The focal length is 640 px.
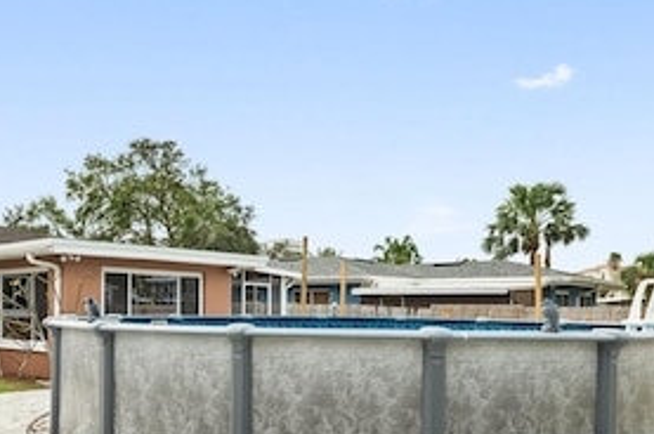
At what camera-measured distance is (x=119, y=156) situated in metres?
30.1

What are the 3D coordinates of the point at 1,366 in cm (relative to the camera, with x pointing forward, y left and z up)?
(1263, 697, -318)

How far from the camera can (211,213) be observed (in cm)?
3050

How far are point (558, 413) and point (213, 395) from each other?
8.29 ft

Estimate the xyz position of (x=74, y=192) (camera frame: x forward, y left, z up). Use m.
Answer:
(30.14, 12.32, 1.15)

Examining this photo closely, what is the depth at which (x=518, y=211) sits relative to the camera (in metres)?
38.1

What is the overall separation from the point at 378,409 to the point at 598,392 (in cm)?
162

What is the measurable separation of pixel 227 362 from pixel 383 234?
43562mm

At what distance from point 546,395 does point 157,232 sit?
27.3m

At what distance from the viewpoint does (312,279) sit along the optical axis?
29205mm

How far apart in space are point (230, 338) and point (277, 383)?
49 centimetres

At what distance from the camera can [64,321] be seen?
5989mm

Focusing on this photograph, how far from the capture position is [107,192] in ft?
97.6

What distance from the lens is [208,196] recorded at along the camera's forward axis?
31.2 meters

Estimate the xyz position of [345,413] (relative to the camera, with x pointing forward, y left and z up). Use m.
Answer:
(4.51, -0.12, -1.42)

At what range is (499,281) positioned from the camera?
1102 inches

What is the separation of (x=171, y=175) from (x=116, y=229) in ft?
12.0

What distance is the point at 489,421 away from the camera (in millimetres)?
4555
